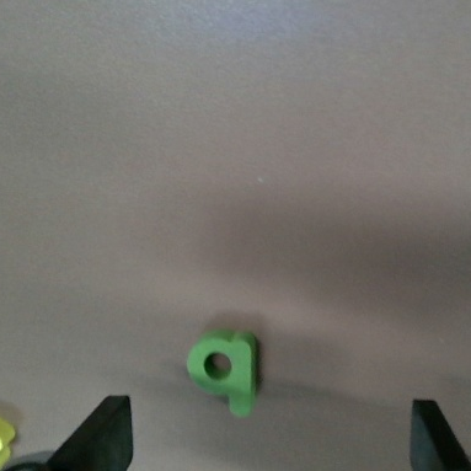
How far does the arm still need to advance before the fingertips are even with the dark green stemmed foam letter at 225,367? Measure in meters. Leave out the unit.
0.019
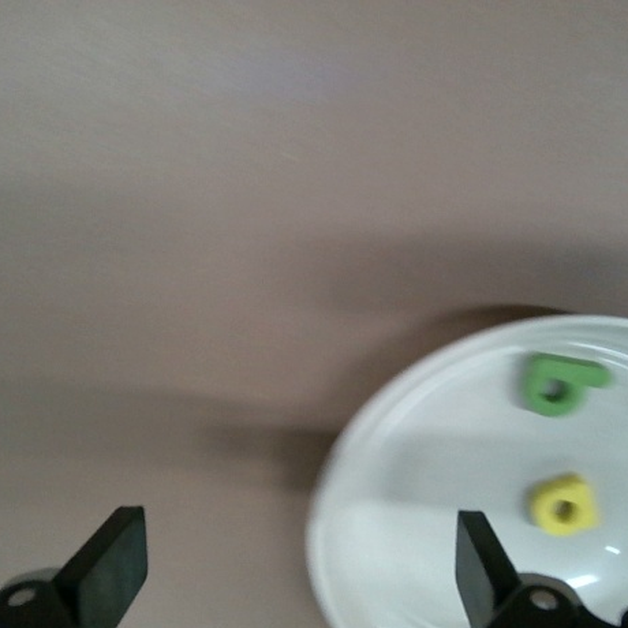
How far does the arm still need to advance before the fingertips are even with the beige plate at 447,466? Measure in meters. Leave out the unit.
0.066
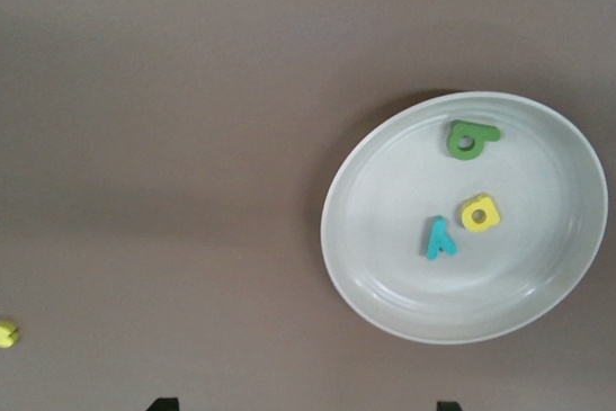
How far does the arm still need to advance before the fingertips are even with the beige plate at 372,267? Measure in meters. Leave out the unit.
0.187
